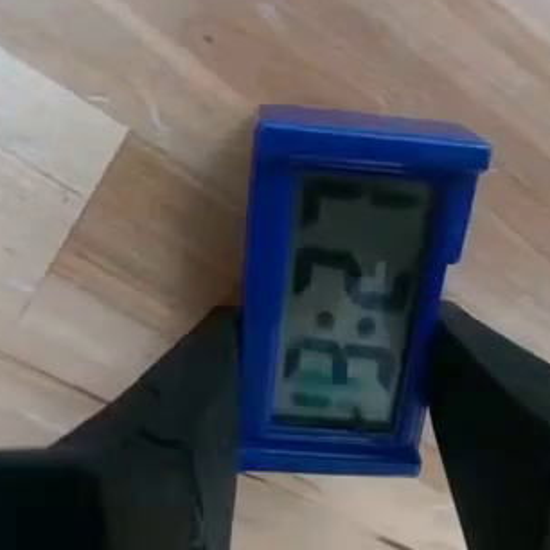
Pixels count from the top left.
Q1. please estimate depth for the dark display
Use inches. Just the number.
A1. 3.7

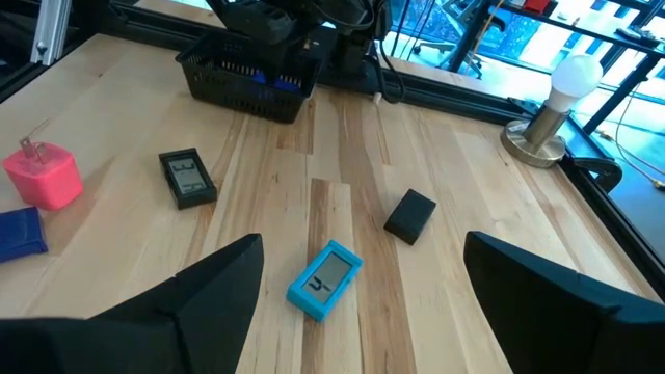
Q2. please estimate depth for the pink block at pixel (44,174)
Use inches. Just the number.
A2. 9.7

